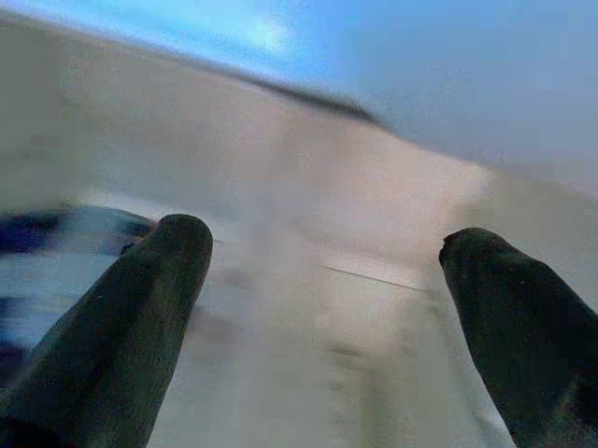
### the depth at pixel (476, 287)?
~8.5 centimeters

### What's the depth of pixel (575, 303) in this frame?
~6.5 centimeters

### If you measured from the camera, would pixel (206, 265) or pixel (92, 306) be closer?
pixel (92, 306)

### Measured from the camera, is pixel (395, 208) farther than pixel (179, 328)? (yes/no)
yes

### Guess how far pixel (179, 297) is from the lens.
~7.9 centimeters

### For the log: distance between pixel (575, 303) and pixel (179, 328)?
~7.7 centimeters

